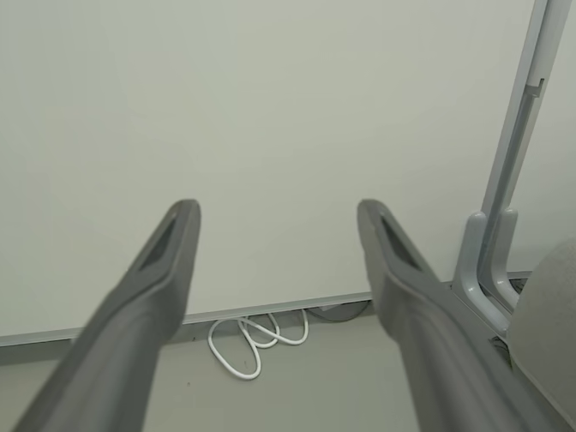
### ok so the spot at [369, 147] and the spot at [11, 129], which one is further away from the camera in this shot
the spot at [369, 147]

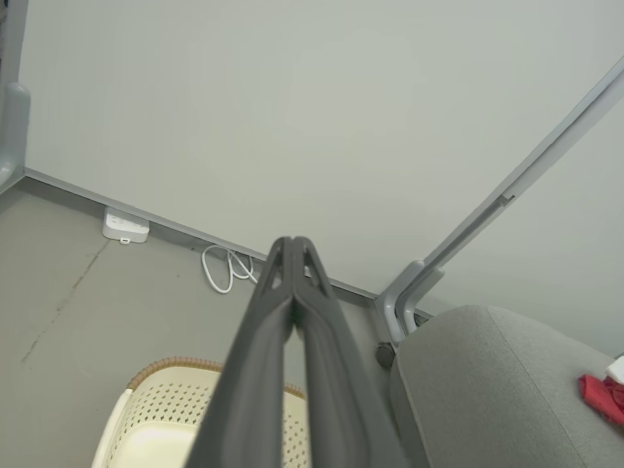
### ok so the spot at [131, 351] and the spot at [412, 169], which one is further away from the camera in this shot
the spot at [412, 169]

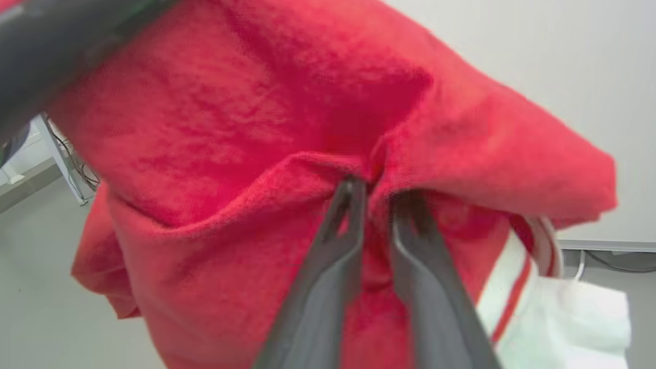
### ok so the spot at [283, 60] and the spot at [649, 31], which one is further away from the camera in this shot
the spot at [649, 31]

